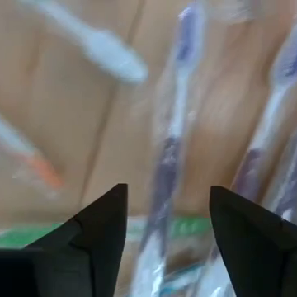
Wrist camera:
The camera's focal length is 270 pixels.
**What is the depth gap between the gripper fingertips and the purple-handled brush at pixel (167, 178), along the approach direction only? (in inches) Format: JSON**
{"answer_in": 1.4}

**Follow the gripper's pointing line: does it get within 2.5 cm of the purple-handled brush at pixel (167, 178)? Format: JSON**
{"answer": true}

